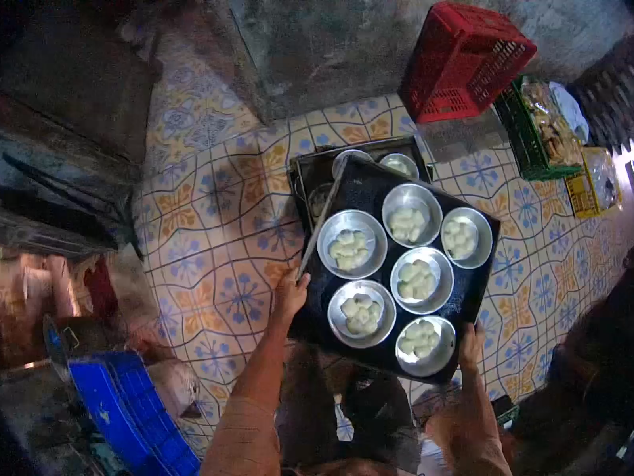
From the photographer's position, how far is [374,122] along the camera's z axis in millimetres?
1011

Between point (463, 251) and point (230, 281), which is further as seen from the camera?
point (230, 281)

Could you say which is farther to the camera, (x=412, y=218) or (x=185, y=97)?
(x=185, y=97)

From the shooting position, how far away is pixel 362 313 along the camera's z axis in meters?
0.553

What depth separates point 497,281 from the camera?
2.957ft

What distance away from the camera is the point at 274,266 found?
39.41 inches

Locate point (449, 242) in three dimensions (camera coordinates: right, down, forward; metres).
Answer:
(0.332, 0.010, 0.549)

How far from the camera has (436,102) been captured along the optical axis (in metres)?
0.974

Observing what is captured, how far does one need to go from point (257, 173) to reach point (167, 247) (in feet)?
1.883

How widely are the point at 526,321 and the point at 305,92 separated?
155.3cm

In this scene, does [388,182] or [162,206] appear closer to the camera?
[388,182]

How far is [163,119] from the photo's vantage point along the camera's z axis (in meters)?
1.103

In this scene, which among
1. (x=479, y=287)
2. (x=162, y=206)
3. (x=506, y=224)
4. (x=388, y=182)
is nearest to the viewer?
(x=479, y=287)

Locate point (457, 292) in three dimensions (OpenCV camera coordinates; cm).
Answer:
(36.1, 14.2, 54.2)

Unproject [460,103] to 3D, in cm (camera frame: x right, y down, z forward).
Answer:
(73.7, -71.1, 96.8)

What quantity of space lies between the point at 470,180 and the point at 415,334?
829 mm

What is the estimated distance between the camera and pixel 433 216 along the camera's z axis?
22.38 inches

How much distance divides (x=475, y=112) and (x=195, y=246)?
156.1cm

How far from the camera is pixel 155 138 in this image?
3.601 feet

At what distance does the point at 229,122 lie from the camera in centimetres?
106.8

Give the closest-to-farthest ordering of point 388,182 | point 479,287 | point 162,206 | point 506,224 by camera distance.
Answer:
point 479,287, point 388,182, point 506,224, point 162,206

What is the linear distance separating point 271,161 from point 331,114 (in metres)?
0.353

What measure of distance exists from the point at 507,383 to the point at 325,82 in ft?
5.689
